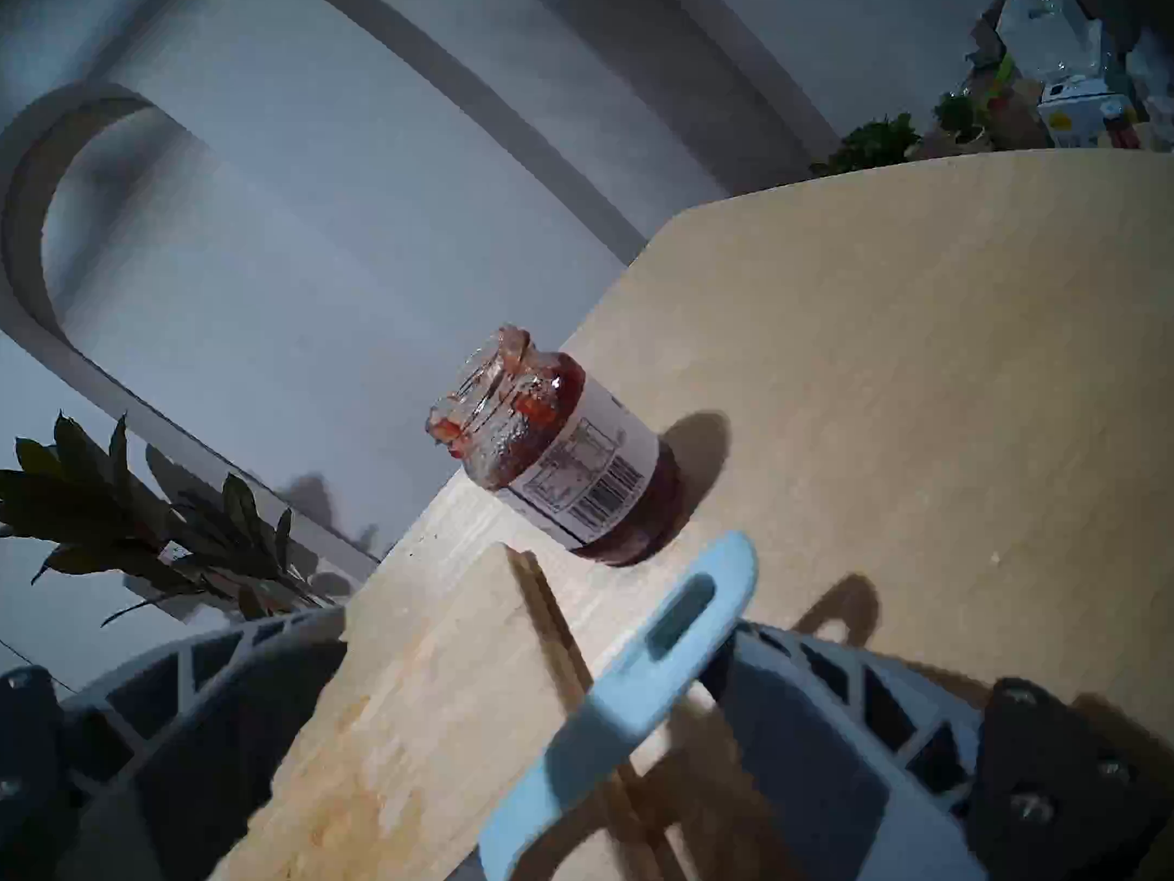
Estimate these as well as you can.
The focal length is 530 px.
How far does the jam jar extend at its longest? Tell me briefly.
From one end to the other, the jam jar is roughly 97 mm.
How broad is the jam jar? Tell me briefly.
The width of the jam jar is 52 mm.
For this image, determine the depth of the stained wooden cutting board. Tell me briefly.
The camera is separated from the stained wooden cutting board by 212 mm.
